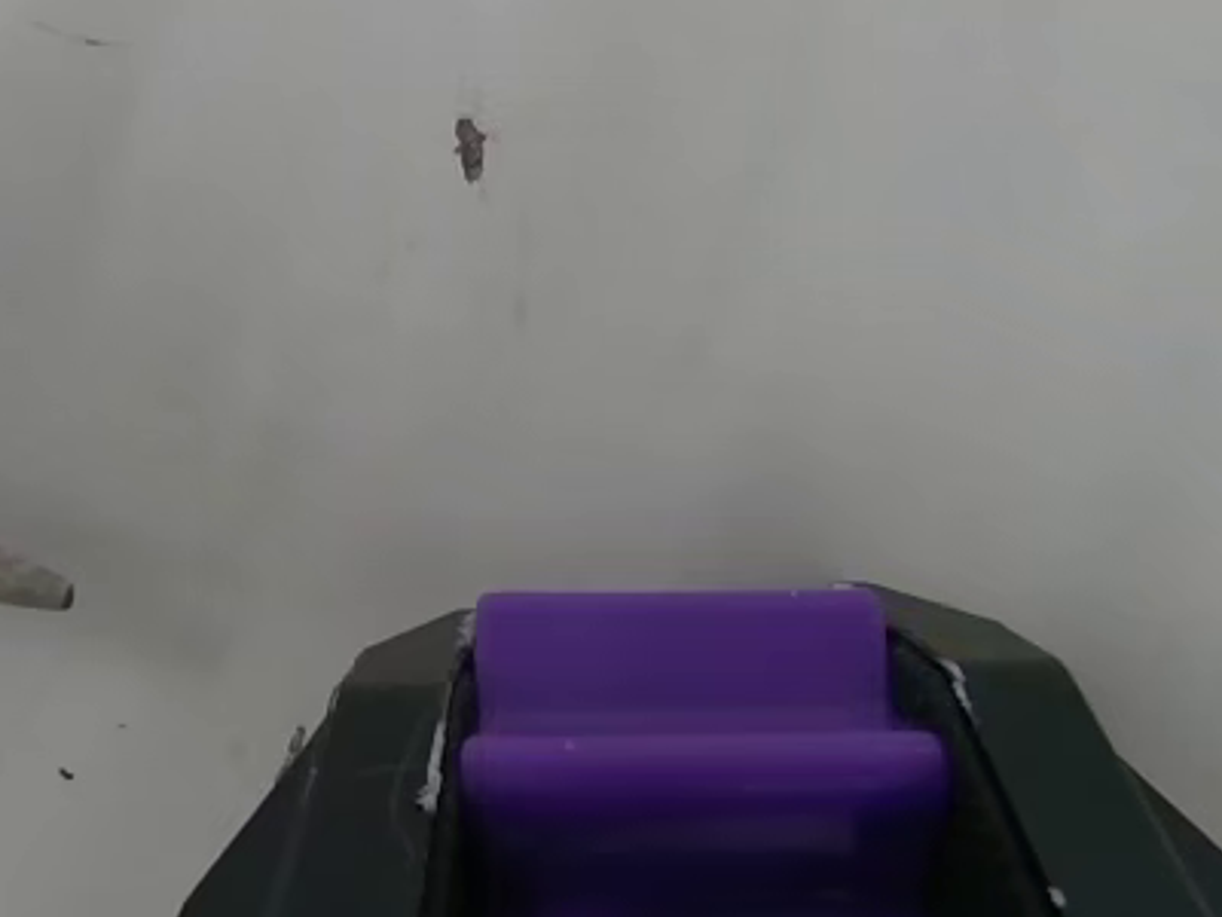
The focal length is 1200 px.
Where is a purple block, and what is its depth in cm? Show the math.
Location: (710, 811)
Edge pixels: (472, 844), (937, 839)
Apparent size = √((937 − 472)² + (844 − 839)²) = 465 px
Actual size ≈ 2.8 cm
Depth = focal length × actual size / apparent size = 1200 × 2.8 / 465 = 7.2 cm
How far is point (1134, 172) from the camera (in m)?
0.11
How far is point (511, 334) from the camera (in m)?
0.11
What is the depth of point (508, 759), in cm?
7.3
